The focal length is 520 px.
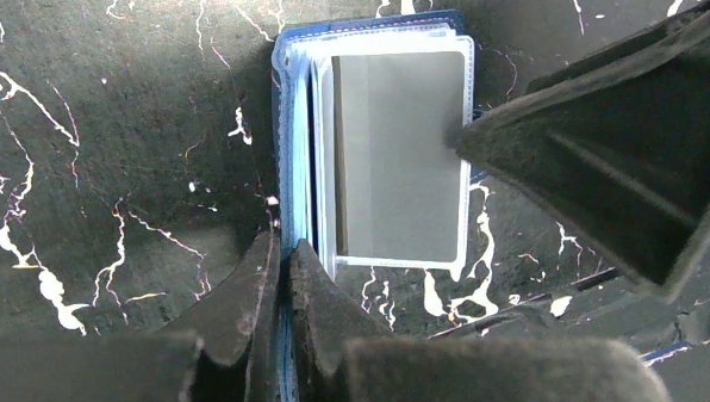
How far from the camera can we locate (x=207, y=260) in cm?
21.6

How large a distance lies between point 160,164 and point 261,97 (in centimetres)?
4.8

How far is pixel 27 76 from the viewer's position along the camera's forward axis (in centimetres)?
17.1

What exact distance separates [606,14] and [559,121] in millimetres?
116

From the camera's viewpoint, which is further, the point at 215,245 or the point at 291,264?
the point at 215,245

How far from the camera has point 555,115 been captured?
160mm

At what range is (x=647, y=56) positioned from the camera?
0.131 m

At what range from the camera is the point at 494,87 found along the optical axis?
0.237m

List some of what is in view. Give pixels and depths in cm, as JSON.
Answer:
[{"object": "silvery-grey card", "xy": [398, 156], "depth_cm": 20.5}]

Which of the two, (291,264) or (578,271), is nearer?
(291,264)

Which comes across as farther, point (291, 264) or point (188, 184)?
point (188, 184)

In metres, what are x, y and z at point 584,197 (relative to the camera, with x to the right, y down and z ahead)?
(0.069, -0.001, 0.165)

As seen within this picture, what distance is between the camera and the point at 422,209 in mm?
212

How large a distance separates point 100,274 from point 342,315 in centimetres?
15.2

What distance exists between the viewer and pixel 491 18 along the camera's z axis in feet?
0.739

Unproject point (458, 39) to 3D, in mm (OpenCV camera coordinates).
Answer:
(37, -58, 189)

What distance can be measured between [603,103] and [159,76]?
0.485ft

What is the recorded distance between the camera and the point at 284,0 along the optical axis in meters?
0.193
